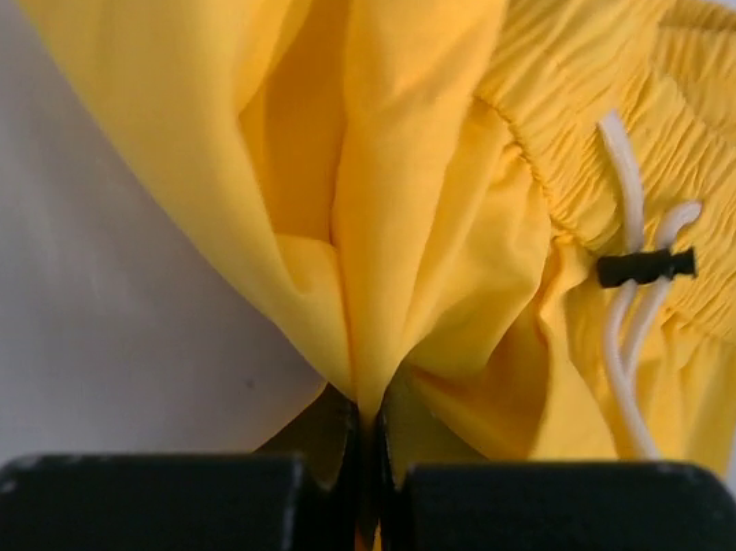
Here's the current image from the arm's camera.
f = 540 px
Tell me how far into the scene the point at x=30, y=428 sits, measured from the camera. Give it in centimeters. roughly 10.8 cm
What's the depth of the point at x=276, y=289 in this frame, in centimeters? roughly 11.3 cm
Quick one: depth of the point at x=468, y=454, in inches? roughly 3.2 in
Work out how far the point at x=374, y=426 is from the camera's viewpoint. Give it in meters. roughly 0.094 m
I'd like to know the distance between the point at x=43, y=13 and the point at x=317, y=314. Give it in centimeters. roughly 7.6 cm
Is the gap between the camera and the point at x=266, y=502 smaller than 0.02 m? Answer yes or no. no
